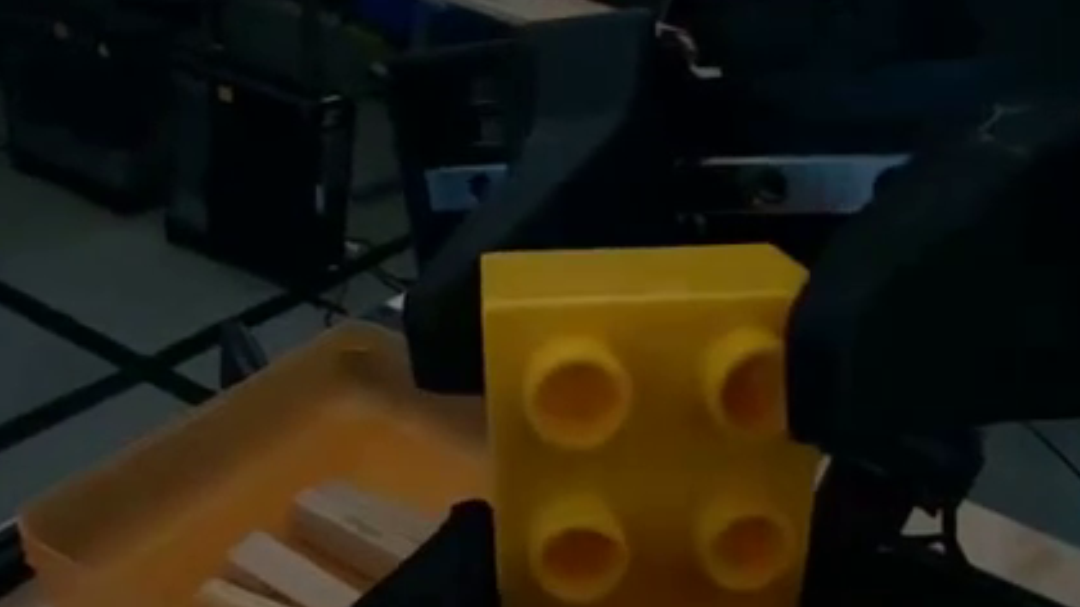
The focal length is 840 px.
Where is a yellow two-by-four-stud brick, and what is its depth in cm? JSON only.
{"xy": [644, 528], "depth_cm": 8.1}
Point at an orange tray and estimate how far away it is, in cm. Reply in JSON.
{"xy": [127, 515], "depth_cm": 41.4}
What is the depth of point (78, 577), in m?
0.34
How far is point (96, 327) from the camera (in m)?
2.00
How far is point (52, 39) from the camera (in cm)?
234.7
